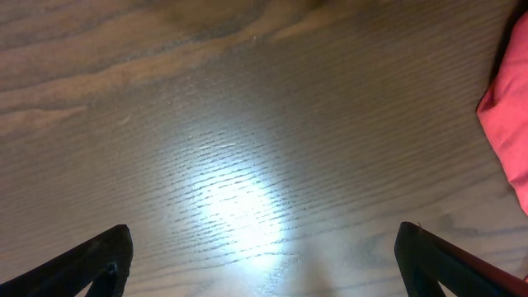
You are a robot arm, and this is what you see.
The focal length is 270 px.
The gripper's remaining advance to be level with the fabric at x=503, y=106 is 11.7 centimeters.
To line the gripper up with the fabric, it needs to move 17.5 centimeters to the right.
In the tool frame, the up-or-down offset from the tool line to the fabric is 1.8 centimeters up.
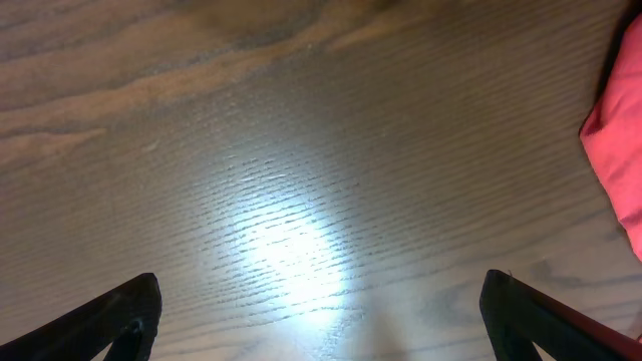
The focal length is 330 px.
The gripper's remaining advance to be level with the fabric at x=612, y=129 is 11.8 centimeters.
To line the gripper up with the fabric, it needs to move 17.6 centimeters to the right.
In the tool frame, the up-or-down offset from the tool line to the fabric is 1.8 centimeters up.
